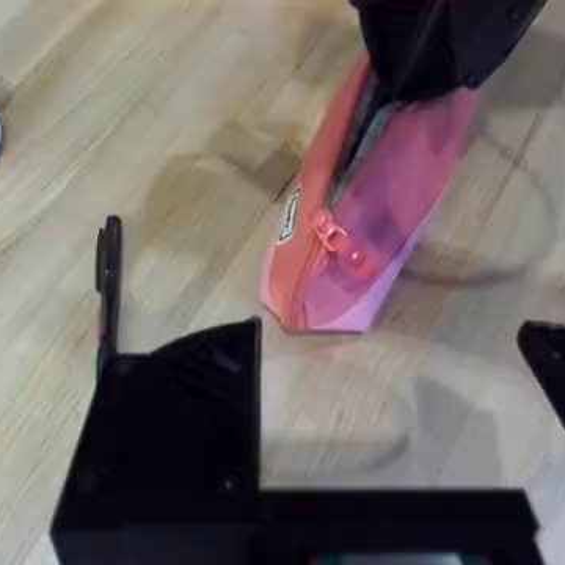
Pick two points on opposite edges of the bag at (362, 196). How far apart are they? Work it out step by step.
Physical size ≈ 14.7 cm
Endpoints: (298, 331), (407, 105)
Apparent size = √((407 − 298)² + (331 − 105)²) = 251 px
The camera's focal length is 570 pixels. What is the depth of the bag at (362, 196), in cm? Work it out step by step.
Depth = focal length × physical size / apparent size = 570 × 14.7 / 251 = 33.4 cm
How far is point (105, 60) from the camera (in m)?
0.457
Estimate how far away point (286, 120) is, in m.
0.434
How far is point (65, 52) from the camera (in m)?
0.461
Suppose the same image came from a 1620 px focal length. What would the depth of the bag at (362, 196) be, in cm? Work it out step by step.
Depth = focal length × physical size / apparent size = 1620 × 14.7 / 251 = 94.9 cm
